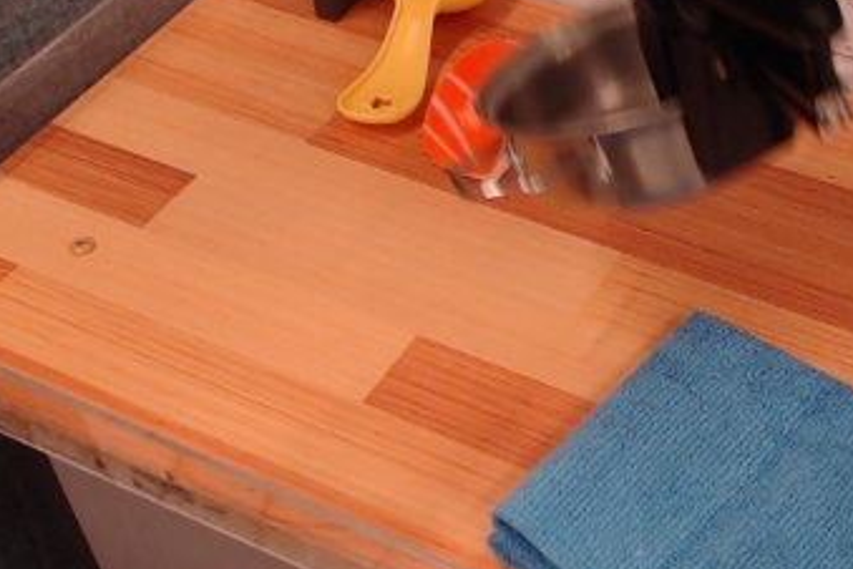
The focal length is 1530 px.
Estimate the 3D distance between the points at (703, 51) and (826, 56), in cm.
3.6
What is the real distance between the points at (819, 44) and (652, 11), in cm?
6.2
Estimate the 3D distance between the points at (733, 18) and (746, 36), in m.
0.005
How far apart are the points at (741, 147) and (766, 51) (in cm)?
4.3
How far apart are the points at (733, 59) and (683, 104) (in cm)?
4.2
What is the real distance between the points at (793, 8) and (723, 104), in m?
0.04
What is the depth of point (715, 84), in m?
0.38
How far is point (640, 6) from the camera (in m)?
0.39
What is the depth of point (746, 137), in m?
0.41
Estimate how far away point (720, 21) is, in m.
0.37
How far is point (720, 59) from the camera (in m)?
0.37
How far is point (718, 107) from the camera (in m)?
0.38
